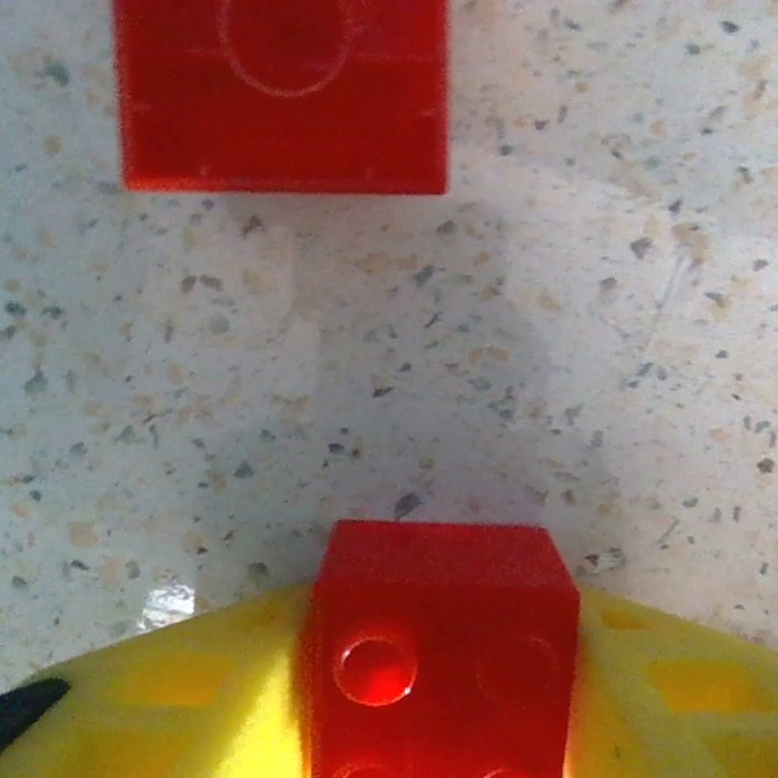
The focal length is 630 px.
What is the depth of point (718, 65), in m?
0.084
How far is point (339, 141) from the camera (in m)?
0.062
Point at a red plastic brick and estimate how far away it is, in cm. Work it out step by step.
Position in the image: (260, 96)
Edges: (120, 97), (446, 97)
Size in the image = 446 - 120 = 326 px
Actual size ≈ 3.1 cm
Depth = focal length × actual size / size in the image = 630 × 3.1 / 326 = 6.0 cm
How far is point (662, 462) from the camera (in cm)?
9.3
